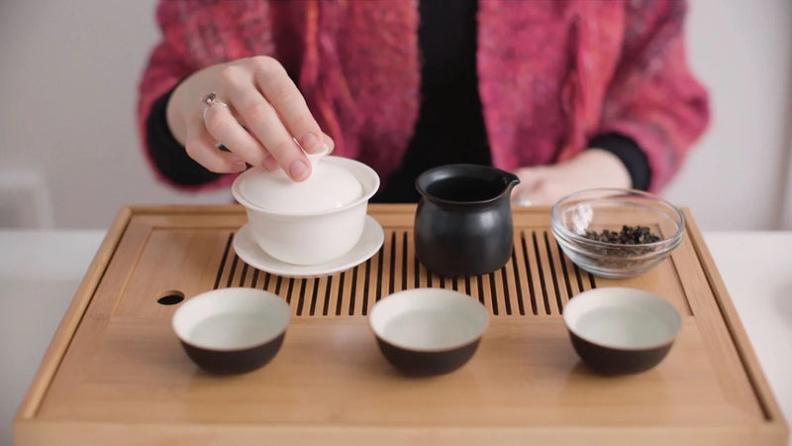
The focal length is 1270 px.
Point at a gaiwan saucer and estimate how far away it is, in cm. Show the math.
Position in the image: (309, 271)
Endpoints: (240, 257), (380, 247)
Size in pixels = √((380 − 240)² + (257 − 247)²) = 140 px
Actual size ≈ 9.9 cm
Depth = focal length × actual size ÷ size in pixels = 1270 × 9.9 ÷ 140 = 89.8 cm
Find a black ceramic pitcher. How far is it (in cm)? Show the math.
Position in the image: (463, 219)
Endpoints: (453, 276), (473, 165)
Size in pixels = √((473 − 453)² + (276 − 165)²) = 113 px
Actual size ≈ 7.7 cm
Depth = focal length × actual size ÷ size in pixels = 1270 × 7.7 ÷ 113 = 86.5 cm
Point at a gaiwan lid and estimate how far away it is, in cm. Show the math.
Position in the image: (302, 192)
Endpoints: (237, 191), (361, 186)
Size in pixels = √((361 − 237)² + (191 − 186)²) = 124 px
Actual size ≈ 8.4 cm
Depth = focal length × actual size ÷ size in pixels = 1270 × 8.4 ÷ 124 = 86.0 cm
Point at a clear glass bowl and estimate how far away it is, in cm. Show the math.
Position in the image: (614, 219)
Endpoints: (550, 227), (682, 233)
Size in pixels = √((682 − 550)² + (233 − 227)²) = 132 px
Actual size ≈ 9.9 cm
Depth = focal length × actual size ÷ size in pixels = 1270 × 9.9 ÷ 132 = 95.2 cm
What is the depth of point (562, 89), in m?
1.243
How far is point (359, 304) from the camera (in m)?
0.860
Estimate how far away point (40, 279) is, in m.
1.059
